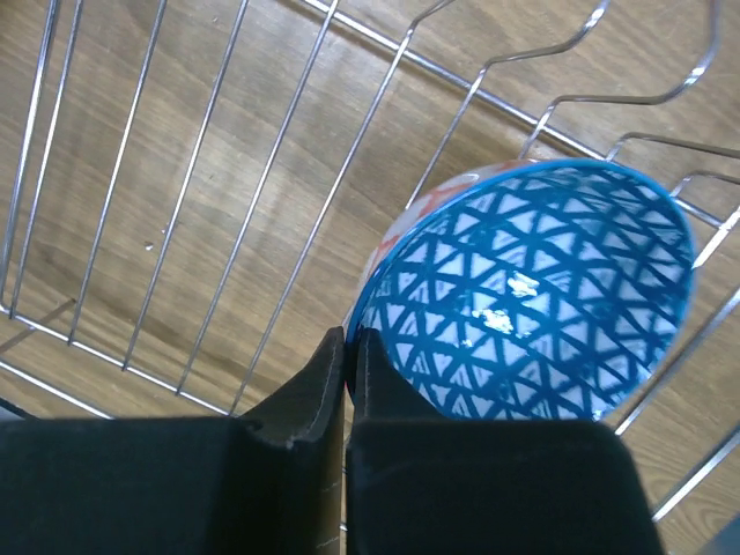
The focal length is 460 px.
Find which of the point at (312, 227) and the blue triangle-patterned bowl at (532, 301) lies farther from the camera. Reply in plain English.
Comparing the blue triangle-patterned bowl at (532, 301) and the point at (312, 227), the more distant object is the point at (312, 227).
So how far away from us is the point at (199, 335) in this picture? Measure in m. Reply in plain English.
In this image, the depth of the point at (199, 335) is roughly 0.251 m.
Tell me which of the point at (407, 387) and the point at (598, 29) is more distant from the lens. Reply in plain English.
Out of the point at (407, 387) and the point at (598, 29), the one further from the camera is the point at (598, 29).
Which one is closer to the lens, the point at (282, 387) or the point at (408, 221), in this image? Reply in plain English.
Of the point at (282, 387) and the point at (408, 221), nearest the camera position is the point at (282, 387).
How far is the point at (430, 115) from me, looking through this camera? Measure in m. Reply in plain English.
The range from the camera to the point at (430, 115) is 0.203 m.
